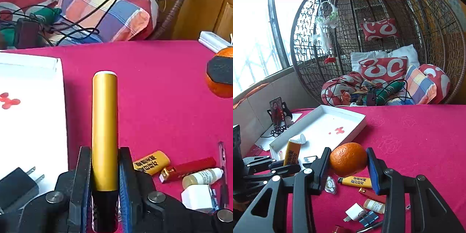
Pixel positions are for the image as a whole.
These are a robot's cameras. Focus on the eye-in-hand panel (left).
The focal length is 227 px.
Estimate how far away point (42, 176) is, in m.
0.210
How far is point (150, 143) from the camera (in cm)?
28.8
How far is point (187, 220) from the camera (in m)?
0.065
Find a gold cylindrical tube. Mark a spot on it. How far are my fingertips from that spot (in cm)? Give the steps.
Where the fingertips would meet: pixel (102, 158), depth ≈ 13.1 cm
Gold cylindrical tube: pixel (105, 124), depth ≈ 10.2 cm
Ahead = object depth − fingertip depth = 10.2 − 13.1 = -2.9 cm
Right of the fingertips ≈ 0.1 cm
Down from the fingertips ≈ -2.3 cm
Total distance = √(ahead² + right² + down²) = √((-2.9)² + 0.1² + (-2.3)²) = 3.7 cm
